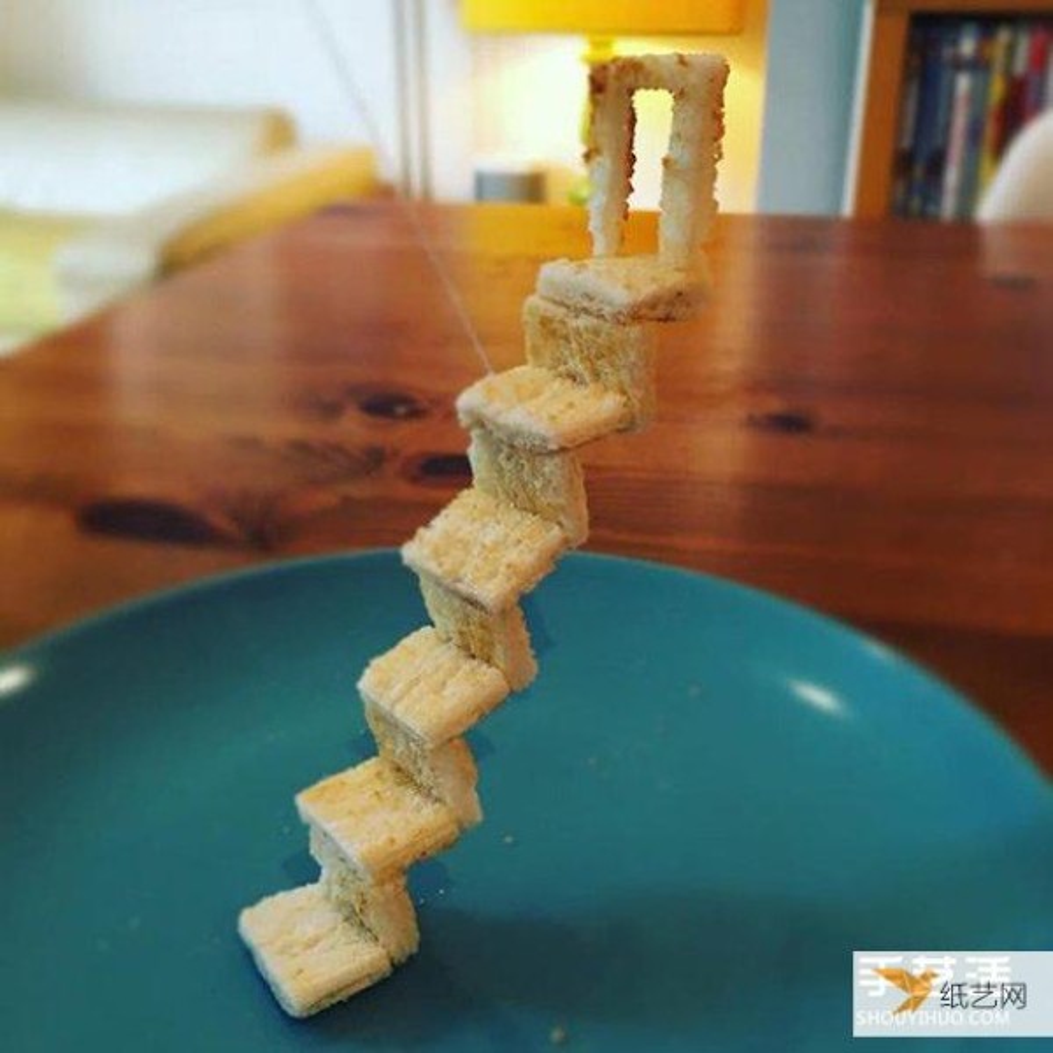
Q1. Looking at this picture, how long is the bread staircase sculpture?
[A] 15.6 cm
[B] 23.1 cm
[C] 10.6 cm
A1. [B]

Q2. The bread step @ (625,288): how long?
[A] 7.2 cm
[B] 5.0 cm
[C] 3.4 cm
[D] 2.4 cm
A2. [C]

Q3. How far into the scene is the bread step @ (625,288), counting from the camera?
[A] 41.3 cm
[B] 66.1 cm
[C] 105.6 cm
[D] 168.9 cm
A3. [A]

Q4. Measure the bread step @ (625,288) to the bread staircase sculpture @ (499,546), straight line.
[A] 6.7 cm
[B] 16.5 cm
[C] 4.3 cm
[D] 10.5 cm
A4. [A]

